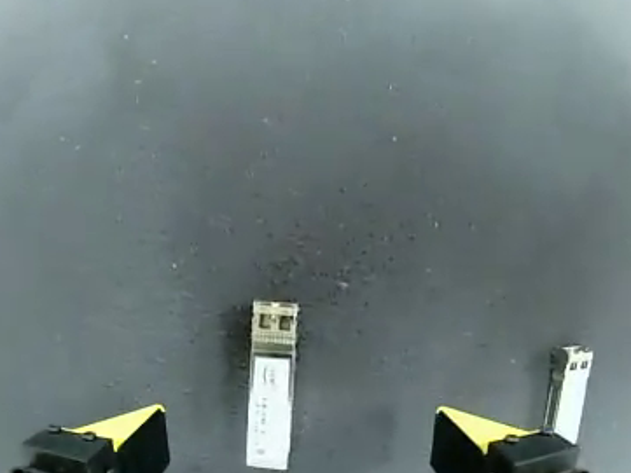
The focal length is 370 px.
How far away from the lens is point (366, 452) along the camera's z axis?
4.27 inches

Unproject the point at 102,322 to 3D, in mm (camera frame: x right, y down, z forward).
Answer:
(-78, 30, 116)

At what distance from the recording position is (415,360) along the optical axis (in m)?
0.115

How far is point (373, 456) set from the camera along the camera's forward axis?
10.8 centimetres

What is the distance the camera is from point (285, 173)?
12.7 cm

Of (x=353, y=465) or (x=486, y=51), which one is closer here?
(x=353, y=465)

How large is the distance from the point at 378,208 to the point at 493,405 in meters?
0.083

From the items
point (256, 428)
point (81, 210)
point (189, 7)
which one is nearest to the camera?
point (256, 428)

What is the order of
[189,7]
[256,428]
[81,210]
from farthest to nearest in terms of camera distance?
[189,7] > [81,210] > [256,428]

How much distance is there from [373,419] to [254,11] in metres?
0.174

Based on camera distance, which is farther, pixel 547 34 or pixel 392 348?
pixel 547 34

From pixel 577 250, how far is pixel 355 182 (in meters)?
0.097

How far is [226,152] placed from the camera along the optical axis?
0.129 metres

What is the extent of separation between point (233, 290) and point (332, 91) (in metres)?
0.083

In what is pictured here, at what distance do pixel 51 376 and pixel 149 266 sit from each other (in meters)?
0.064

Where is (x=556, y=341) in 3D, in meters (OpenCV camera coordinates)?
(0.095, 0.038, 0.117)

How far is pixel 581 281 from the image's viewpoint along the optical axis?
121 mm

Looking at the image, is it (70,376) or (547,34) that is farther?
(547,34)

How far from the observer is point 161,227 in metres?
0.123

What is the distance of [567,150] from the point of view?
0.435 feet

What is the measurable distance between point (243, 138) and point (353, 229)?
5.2cm

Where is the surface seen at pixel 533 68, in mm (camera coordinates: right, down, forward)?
(104, -83, 141)

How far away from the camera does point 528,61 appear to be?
0.142 metres
